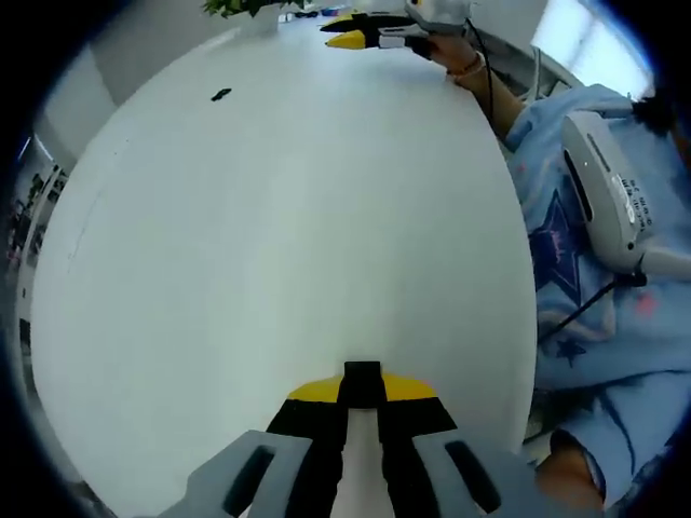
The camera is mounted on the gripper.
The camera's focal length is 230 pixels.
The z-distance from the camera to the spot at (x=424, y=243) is 152 mm.
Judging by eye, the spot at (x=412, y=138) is 188 mm from the camera.
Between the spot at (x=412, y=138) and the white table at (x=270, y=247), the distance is 163 mm.
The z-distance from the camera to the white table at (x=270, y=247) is 147 mm.
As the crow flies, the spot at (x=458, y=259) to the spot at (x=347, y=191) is 95 mm.
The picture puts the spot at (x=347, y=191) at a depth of 163 mm.
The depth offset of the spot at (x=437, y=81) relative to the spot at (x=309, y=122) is 55 mm.
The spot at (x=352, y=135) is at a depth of 185 mm.
